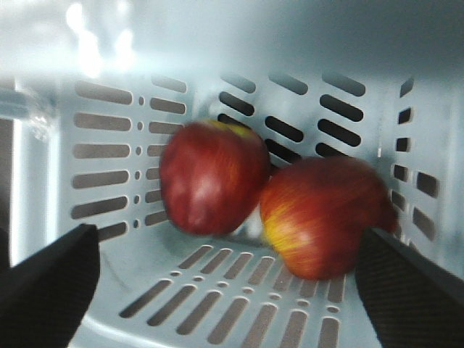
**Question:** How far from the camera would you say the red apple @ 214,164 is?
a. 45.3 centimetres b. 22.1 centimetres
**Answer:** b. 22.1 centimetres

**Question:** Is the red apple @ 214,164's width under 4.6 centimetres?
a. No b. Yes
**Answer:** a. No

